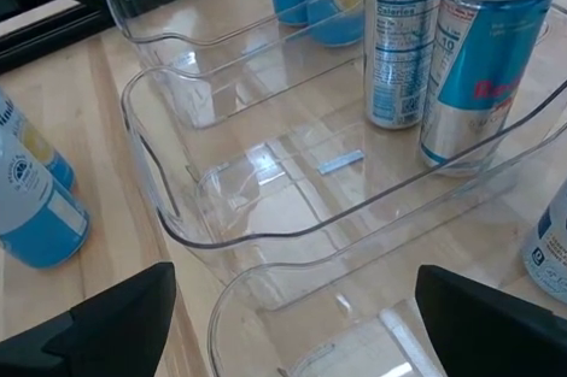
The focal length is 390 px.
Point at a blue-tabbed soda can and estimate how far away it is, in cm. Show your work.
Position in the image: (491, 19)
Edge pixels: (431, 68), (519, 81)
Size in pixels = √((519 − 431)² + (81 − 68)²) = 89 px
True size ≈ 4.9 cm
Depth = focal length × true size ÷ size in pixels = 390 × 4.9 ÷ 89 = 21.5 cm
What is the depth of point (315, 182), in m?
0.319
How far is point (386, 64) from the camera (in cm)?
28.1
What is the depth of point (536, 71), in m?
0.342
